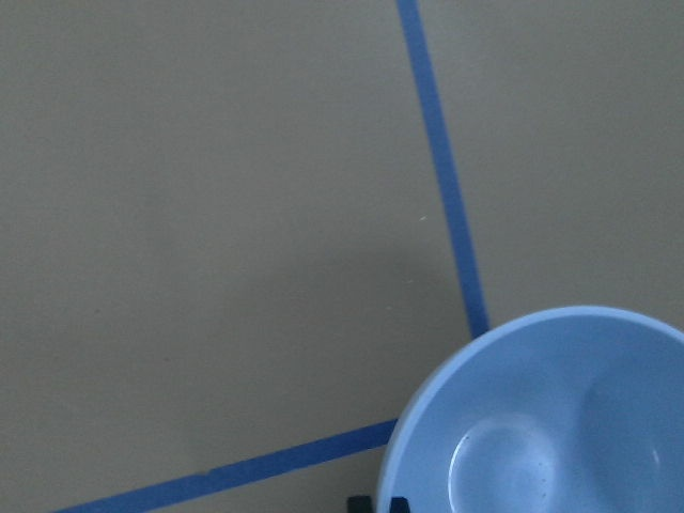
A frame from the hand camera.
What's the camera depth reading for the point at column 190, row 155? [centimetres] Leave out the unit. 22.1
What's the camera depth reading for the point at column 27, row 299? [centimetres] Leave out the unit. 20.6
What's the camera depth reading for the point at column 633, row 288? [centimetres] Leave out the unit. 24.9
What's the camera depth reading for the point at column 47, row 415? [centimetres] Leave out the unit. 20.4
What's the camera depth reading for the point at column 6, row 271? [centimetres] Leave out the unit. 20.6
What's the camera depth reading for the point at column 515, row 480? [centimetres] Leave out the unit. 20.8
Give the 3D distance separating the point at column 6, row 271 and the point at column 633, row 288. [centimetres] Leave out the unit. 28.9
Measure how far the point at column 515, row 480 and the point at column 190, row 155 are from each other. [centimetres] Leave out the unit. 19.8
